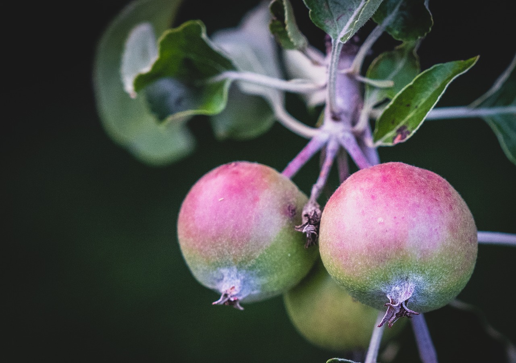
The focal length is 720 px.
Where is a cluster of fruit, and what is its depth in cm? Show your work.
Pixel: (348, 258)
Endpoints: (179, 235), (475, 256)
Apparent span = √((475 - 179)² + (256 - 235)²) = 297 px
Actual span ≈ 6.8 cm
Distance = focal length · actual span / apparent span = 720 · 6.8 / 297 = 16.5 cm
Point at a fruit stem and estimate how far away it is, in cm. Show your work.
Pixel: (315, 194)
Endpoints: (304, 246), (334, 136)
Apparent span = √((334 - 304)² + (246 - 136)²) = 114 px
Actual span ≈ 2.7 cm
Distance = focal length · actual span / apparent span = 720 · 2.7 / 114 = 17.1 cm
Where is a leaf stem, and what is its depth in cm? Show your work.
Pixel: (269, 81)
Endpoints: (209, 79), (323, 87)
Apparent span = √((323 - 209)² + (87 - 79)²) = 114 px
Actual span ≈ 3.2 cm
Distance = focal length · actual span / apparent span = 720 · 3.2 / 114 = 20.2 cm
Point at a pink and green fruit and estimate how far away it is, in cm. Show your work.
Pixel: (399, 239)
Endpoints: (331, 196), (466, 283)
Apparent span = √((466 - 331)² + (283 - 196)²) = 161 px
Actual span ≈ 3.4 cm
Distance = focal length · actual span / apparent span = 720 · 3.4 / 161 = 15.2 cm
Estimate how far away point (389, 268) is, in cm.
15.2
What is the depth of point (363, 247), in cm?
15.3
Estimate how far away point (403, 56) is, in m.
0.183
